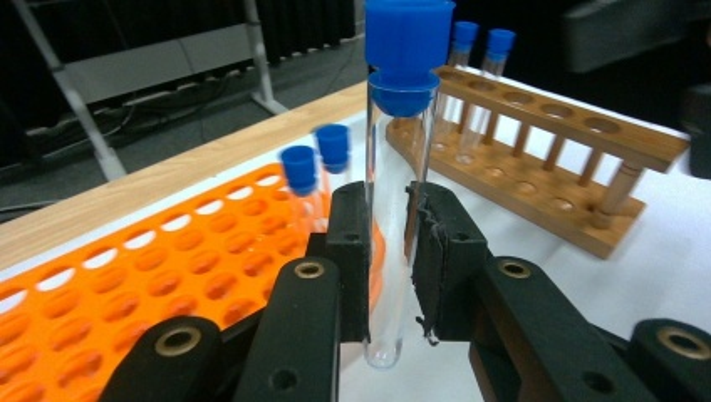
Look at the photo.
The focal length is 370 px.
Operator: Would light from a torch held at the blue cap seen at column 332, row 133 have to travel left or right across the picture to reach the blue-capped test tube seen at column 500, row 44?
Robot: right
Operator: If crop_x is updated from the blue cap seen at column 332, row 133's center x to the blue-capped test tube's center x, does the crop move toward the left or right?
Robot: right
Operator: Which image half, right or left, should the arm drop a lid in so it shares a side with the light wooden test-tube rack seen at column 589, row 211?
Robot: right
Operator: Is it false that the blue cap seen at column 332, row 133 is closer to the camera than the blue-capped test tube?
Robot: no
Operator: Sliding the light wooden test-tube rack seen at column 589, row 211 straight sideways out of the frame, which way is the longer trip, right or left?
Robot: left
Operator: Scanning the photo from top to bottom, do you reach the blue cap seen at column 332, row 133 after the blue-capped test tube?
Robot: yes
